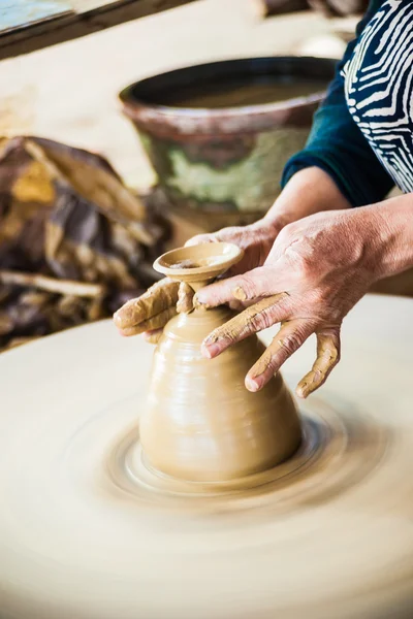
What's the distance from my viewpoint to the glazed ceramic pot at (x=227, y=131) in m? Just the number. 1.74
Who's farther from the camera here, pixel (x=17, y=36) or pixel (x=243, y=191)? pixel (x=243, y=191)
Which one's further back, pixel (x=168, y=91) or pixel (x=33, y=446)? pixel (x=168, y=91)
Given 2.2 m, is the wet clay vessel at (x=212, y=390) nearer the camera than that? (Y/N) Y
